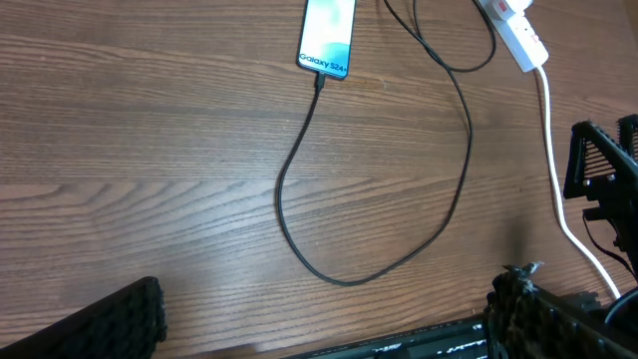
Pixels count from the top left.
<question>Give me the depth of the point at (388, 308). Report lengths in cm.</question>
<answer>41.9cm</answer>
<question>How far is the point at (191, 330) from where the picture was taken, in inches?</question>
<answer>13.3in</answer>
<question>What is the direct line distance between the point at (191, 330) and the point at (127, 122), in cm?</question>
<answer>23.8cm</answer>
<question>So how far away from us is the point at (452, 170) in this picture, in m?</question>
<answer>0.503m</answer>
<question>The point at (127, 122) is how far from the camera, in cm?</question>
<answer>35.9cm</answer>
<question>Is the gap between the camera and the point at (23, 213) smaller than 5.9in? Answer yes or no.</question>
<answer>no</answer>
